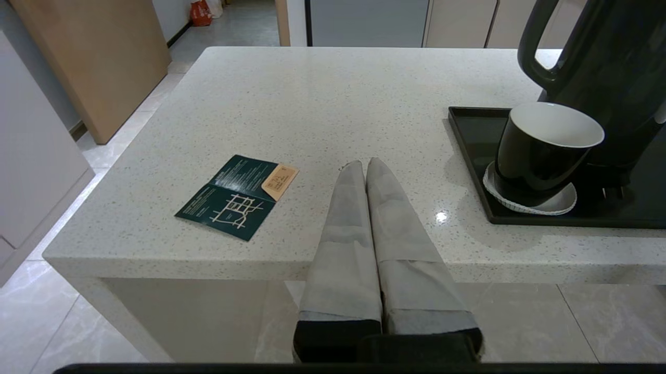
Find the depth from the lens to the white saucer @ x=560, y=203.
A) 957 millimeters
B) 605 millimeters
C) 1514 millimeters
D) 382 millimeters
D)
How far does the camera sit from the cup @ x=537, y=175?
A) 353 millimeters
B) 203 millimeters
A)
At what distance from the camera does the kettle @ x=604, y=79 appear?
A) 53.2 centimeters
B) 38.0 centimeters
B)
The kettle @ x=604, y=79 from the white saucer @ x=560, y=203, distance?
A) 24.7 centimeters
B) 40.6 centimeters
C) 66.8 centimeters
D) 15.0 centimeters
D)
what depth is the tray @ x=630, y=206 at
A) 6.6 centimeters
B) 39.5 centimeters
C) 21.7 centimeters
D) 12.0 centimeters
B)
